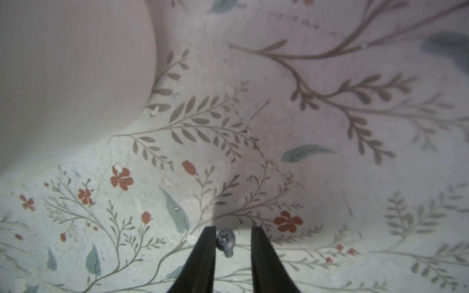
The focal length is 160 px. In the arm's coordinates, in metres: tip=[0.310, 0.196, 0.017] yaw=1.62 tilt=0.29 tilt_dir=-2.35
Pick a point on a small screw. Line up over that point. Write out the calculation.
Small screw: pixel (225, 236)
Going straight down, the gripper lands at: (235, 229)
Error right in the picture ~ -0.005 m
Error up in the picture ~ -0.003 m
Picture right, in the arm's axes = (cos(yaw), sin(yaw)) = (cos(1.62), sin(1.62)) = (-0.049, 0.999)
Picture up, in the arm's axes = (-sin(yaw), cos(yaw)) = (-0.999, -0.049)
Move = error right * picture right + error up * picture up = -0.005 * (-0.049, 0.999) + (-0.003) * (-0.999, -0.049) = (0.003, -0.005) m
New position = tip + move = (0.310, 0.196) + (0.003, -0.005) = (0.313, 0.191) m
Length of the move = sqrt(0.003**2 + (-0.005)**2) = 0.006 m
Lined up before the move (within 0.02 m)? 0.006 < 0.02, so yes
